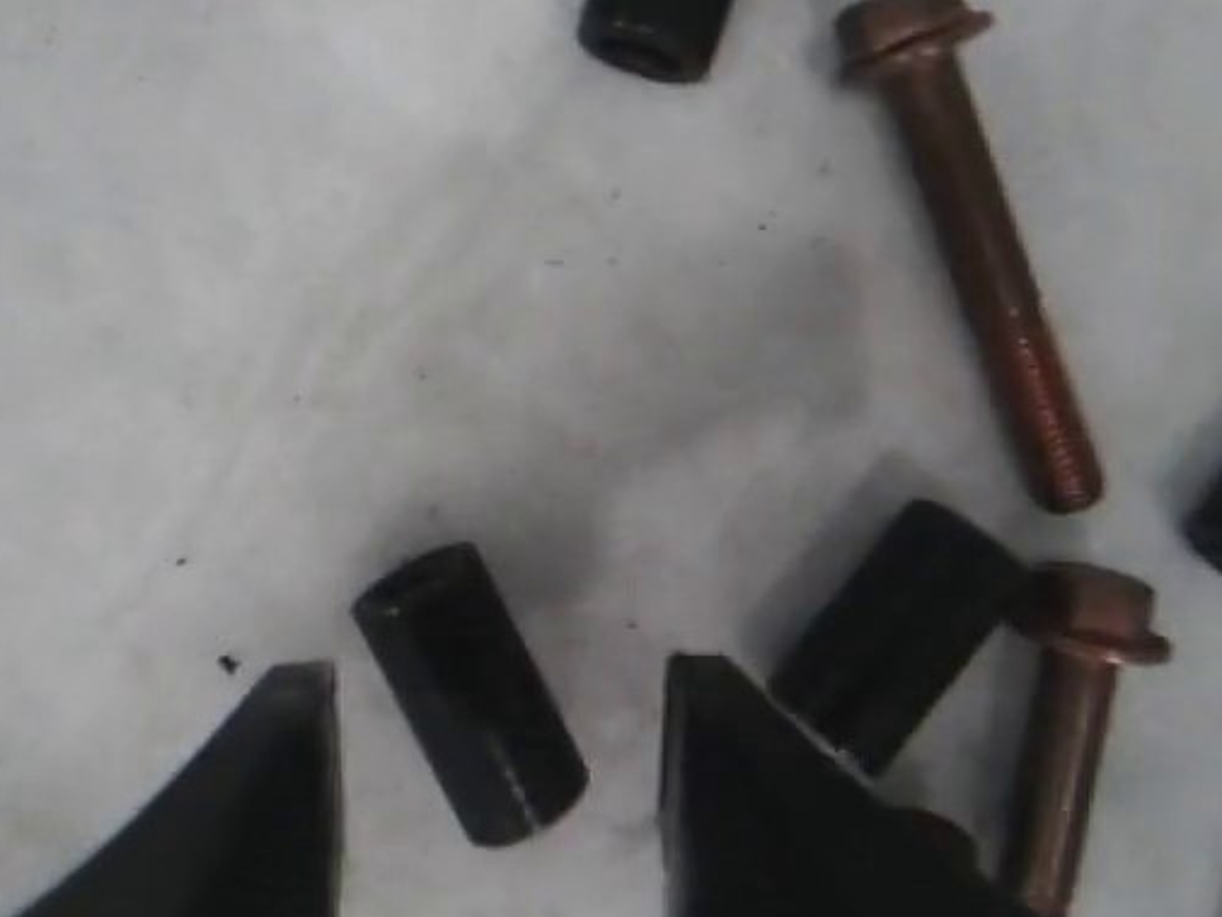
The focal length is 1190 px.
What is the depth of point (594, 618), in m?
0.149
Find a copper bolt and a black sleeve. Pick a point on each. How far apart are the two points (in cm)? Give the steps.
Copper bolt: at (976, 269), depth ≈ 14.6 cm
Black sleeve: at (470, 695), depth ≈ 13.4 cm
Difference in the image plane ≈ 7.8 cm
Depth difference = 14.6 - 13.4 = 1.2 cm
Total distance = √(difference in the image plane² + depth difference²) = √(7.8² + 1.2²) = 7.9 cm
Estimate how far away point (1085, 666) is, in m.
0.156
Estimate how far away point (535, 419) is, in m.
0.145
